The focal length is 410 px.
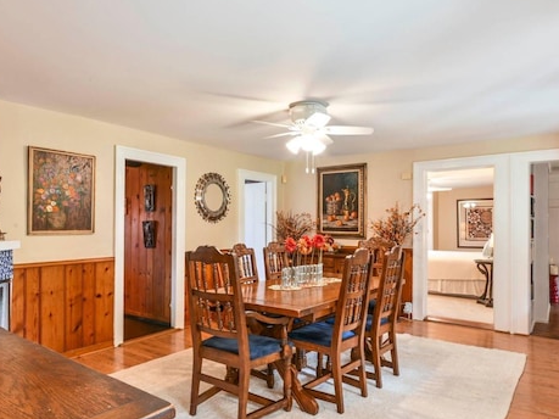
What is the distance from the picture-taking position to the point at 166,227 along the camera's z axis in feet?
16.8

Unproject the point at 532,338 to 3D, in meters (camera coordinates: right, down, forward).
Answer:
(2.80, 1.43, 4.70)

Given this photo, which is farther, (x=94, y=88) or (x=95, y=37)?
(x=94, y=88)

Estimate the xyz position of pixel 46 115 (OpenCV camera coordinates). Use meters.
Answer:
(-2.11, -0.85, 3.68)

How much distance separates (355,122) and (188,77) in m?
1.89

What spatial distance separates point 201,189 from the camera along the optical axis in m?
5.24

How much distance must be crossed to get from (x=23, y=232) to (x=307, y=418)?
2.83 m

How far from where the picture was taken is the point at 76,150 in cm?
389

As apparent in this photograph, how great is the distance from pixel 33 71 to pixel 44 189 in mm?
1257

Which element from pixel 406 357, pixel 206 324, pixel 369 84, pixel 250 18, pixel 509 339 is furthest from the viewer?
pixel 509 339

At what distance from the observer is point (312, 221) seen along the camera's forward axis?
6470 mm

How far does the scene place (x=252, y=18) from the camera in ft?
6.99

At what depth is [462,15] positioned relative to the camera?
2132 millimetres

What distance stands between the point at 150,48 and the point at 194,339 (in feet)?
5.94

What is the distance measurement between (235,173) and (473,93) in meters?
3.29

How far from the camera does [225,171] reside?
5653 millimetres

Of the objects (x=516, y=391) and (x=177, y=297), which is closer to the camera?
(x=516, y=391)

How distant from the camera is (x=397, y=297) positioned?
3.38m

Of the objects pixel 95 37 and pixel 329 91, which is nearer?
pixel 95 37

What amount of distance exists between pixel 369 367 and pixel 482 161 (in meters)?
2.98

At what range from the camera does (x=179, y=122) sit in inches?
163

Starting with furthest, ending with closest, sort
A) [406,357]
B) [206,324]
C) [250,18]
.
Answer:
[406,357]
[206,324]
[250,18]

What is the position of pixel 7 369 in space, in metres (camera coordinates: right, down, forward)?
(-0.78, 0.46, 1.12)
